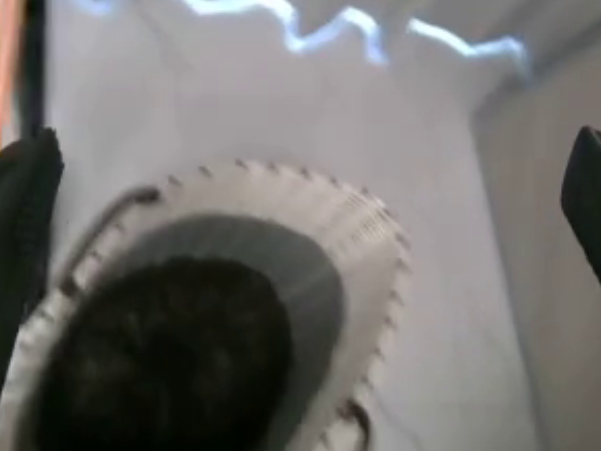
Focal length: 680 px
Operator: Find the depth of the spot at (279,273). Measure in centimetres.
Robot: 103.0 cm.
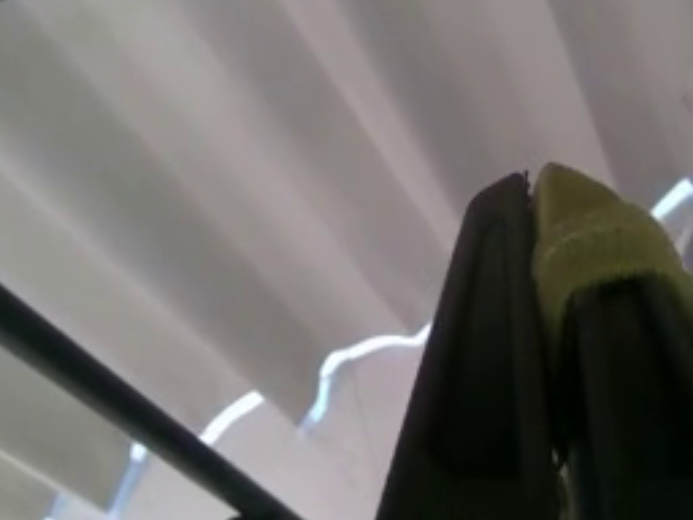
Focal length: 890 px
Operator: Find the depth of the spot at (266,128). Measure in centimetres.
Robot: 117.9 cm.
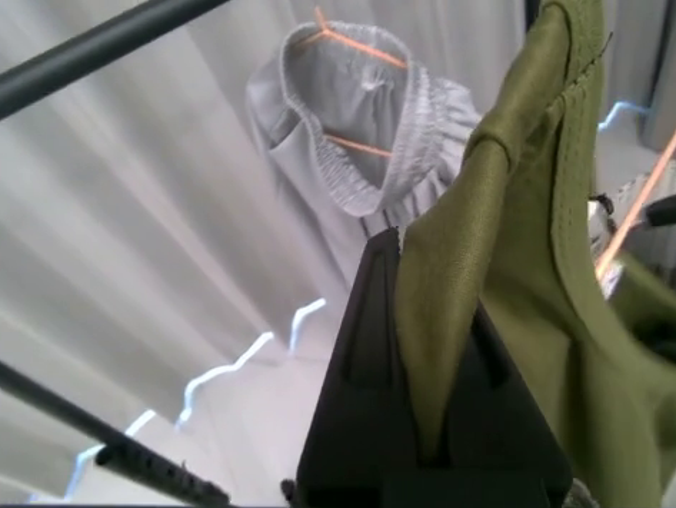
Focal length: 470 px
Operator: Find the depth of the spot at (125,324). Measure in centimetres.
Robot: 127.9 cm.
